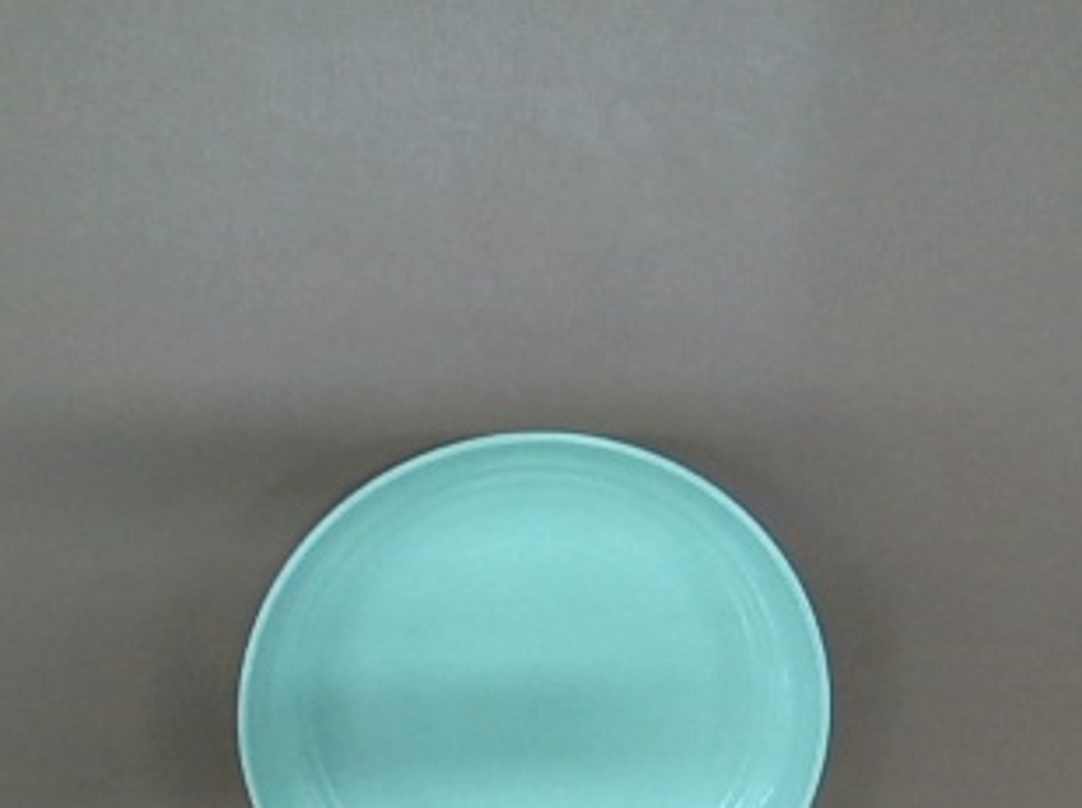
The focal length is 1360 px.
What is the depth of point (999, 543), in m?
0.479
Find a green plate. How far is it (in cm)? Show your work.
Location: (537, 680)
Opposite edges: (239, 711), (828, 711)
Size in pixels = 828 - 239 = 589 px
Physical size ≈ 19.7 cm
Distance = focal length · physical size / size in pixels = 1360 · 19.7 / 589 = 45.5 cm
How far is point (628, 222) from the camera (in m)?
0.443
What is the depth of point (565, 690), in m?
0.477
